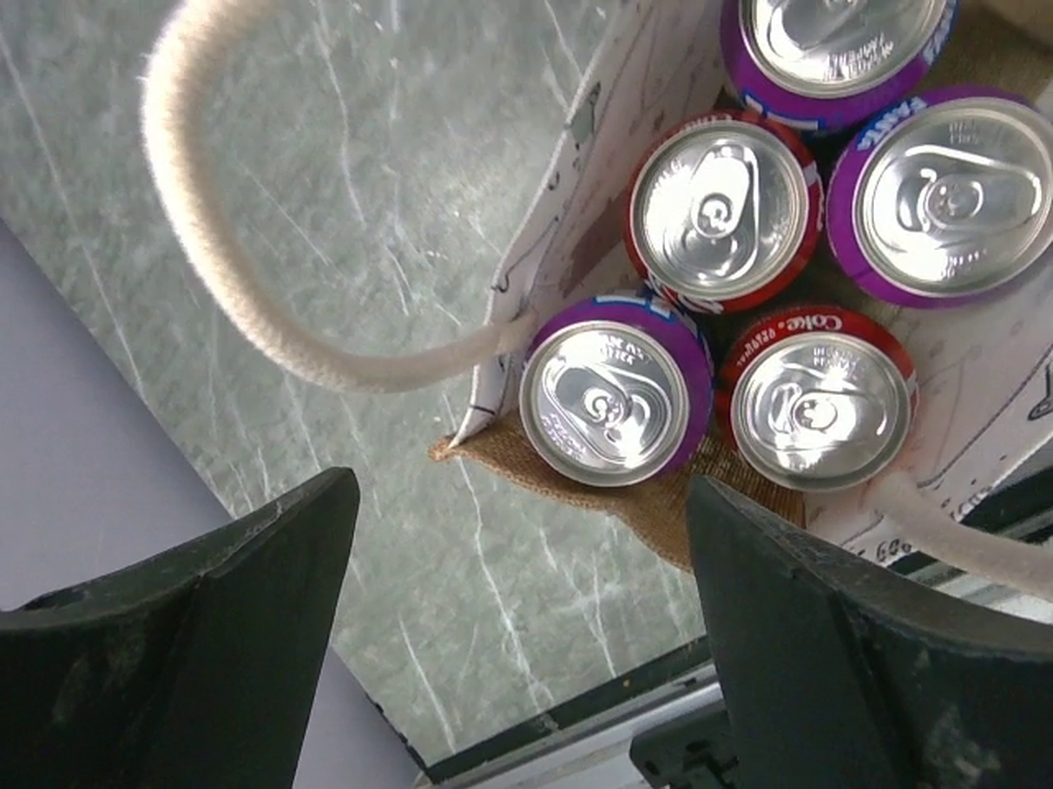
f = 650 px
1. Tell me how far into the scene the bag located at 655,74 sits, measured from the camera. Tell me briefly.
About 207 mm from the camera.
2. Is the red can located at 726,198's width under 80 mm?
Yes
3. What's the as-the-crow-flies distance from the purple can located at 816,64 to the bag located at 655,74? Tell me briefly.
Approximately 49 mm.
